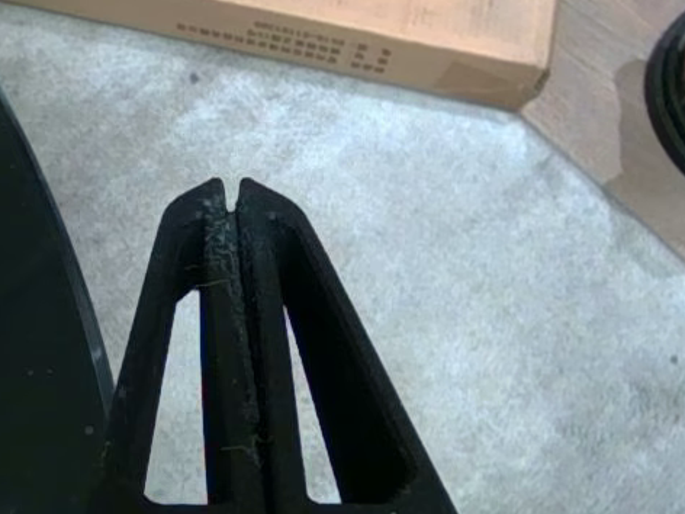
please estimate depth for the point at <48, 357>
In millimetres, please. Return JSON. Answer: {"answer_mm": 295}
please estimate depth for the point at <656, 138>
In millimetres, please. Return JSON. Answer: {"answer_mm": 917}
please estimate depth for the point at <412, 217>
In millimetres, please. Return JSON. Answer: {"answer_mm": 846}
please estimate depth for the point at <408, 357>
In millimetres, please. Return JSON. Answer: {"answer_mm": 797}
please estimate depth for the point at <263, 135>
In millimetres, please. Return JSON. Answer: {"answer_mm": 852}
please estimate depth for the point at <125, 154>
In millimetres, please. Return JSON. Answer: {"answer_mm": 824}
